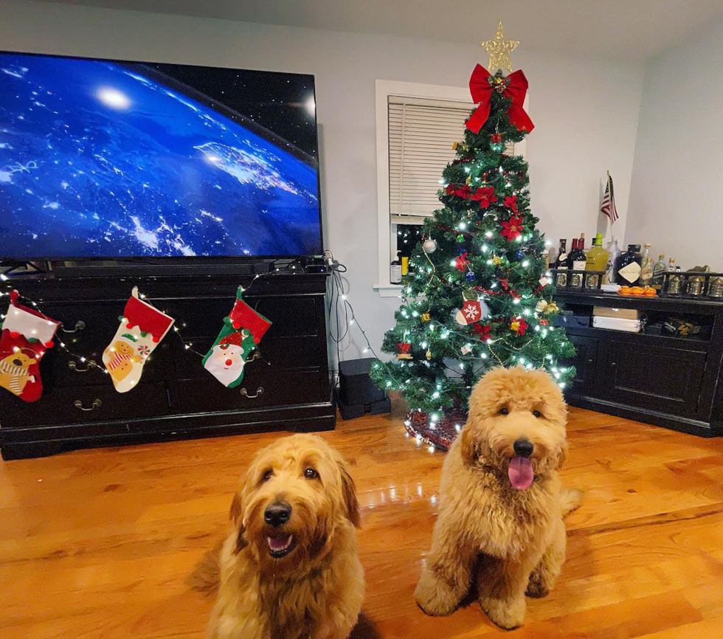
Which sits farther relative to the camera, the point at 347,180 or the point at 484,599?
the point at 347,180

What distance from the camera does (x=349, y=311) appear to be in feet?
8.50

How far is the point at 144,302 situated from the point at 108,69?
1.26 metres

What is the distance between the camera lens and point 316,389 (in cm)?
204

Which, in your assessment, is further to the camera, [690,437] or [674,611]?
[690,437]

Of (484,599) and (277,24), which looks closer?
(484,599)

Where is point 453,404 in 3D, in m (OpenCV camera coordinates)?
(0.53, 0.49, 1.89)

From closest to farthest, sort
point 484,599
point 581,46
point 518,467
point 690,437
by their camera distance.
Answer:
point 518,467 < point 484,599 < point 690,437 < point 581,46

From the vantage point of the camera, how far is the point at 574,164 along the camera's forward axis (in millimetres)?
2639

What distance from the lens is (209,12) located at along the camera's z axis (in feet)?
6.55

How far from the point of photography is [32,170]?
5.74ft

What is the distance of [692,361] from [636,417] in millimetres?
474

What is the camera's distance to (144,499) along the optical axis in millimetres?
1560

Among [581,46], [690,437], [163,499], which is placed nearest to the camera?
[163,499]

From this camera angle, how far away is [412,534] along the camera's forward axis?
1353 mm

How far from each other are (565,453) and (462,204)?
133 centimetres

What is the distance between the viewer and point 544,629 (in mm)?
1017

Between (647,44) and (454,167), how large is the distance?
6.64 feet

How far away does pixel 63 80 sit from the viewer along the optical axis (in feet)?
5.64

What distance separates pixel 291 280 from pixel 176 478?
120 centimetres

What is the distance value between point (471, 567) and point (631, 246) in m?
2.41

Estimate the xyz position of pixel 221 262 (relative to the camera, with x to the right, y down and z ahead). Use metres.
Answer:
(-0.91, -0.37, 2.13)

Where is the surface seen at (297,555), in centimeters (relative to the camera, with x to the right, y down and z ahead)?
(-15, 54, 75)
